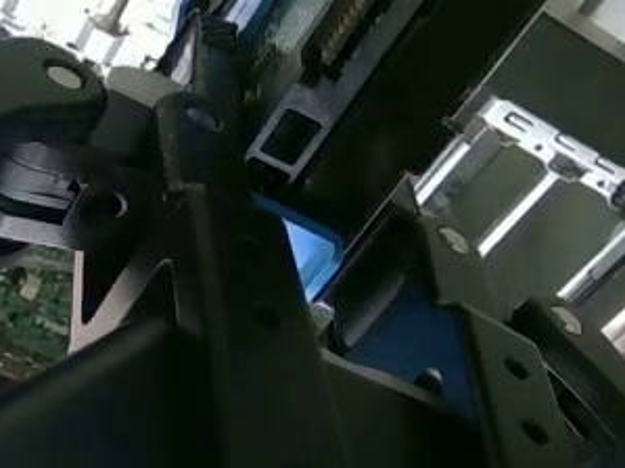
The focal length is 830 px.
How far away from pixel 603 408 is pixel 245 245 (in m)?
0.056

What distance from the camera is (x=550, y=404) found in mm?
98

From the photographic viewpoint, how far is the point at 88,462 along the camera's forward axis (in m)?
0.068

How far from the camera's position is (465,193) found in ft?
1.761

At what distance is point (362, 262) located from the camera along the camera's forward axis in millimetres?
132

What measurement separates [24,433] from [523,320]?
3.20 inches

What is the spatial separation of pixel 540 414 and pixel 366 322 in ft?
0.122

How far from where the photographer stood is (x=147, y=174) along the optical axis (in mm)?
110

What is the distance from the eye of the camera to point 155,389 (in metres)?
0.077

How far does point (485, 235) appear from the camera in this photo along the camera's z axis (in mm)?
392

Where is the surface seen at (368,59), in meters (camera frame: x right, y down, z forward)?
(0.008, -0.025, 0.118)

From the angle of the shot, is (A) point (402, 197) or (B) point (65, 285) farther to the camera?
(B) point (65, 285)

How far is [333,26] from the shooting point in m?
0.119

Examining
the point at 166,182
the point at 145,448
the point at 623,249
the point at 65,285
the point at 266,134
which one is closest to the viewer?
the point at 145,448

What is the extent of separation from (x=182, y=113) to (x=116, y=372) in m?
0.046

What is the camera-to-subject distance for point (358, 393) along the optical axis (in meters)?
0.091

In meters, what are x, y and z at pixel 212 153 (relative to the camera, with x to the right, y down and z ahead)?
(-0.013, -0.011, 0.107)

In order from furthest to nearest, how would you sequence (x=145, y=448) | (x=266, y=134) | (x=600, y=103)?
(x=600, y=103), (x=266, y=134), (x=145, y=448)

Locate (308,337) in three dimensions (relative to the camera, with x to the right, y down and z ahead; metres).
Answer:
(-0.001, 0.010, 0.084)

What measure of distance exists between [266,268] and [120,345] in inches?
0.72

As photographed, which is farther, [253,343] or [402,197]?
[402,197]

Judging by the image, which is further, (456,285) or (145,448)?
(456,285)

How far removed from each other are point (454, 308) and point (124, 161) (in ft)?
0.155
